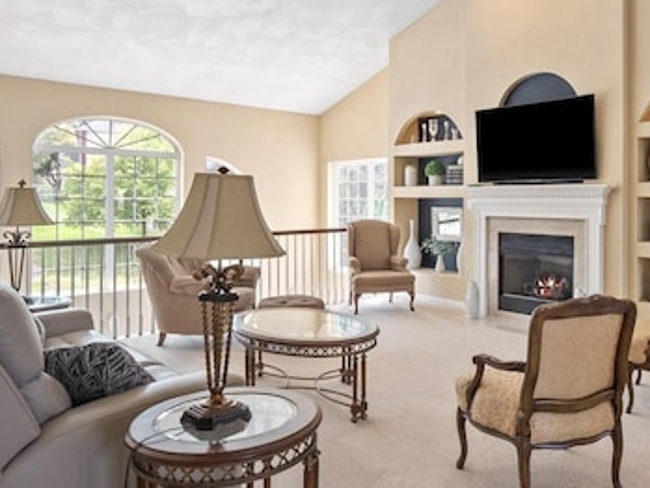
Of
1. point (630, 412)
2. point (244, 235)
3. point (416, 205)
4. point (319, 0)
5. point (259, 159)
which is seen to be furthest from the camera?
point (259, 159)

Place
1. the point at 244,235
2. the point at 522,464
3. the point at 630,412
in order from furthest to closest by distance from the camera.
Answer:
the point at 630,412
the point at 522,464
the point at 244,235

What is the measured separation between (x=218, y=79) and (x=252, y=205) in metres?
6.52

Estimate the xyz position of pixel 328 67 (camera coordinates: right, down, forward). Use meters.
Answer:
(0.06, -2.41, 8.28)

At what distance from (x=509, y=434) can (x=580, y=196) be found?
3.55 meters

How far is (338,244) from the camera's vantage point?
9.79 meters

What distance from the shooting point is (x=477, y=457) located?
309cm

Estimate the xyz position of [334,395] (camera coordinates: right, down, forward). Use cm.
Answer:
(8, 100, 419)

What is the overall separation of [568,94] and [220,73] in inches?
177

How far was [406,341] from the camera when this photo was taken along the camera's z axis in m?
5.55

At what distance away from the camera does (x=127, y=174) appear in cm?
860

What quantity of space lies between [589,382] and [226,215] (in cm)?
167

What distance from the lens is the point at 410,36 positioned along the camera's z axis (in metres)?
7.46

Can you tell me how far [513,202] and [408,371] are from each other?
2.42 m

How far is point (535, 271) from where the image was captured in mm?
6218

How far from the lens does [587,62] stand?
542cm

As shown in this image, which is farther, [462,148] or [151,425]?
[462,148]

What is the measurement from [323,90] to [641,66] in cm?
493

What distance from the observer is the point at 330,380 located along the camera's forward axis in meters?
4.53

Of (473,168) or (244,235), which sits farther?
(473,168)

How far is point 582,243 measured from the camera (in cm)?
558

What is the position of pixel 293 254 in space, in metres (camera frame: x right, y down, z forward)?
(-0.43, 0.13, 9.33)

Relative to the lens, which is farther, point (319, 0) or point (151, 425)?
point (319, 0)
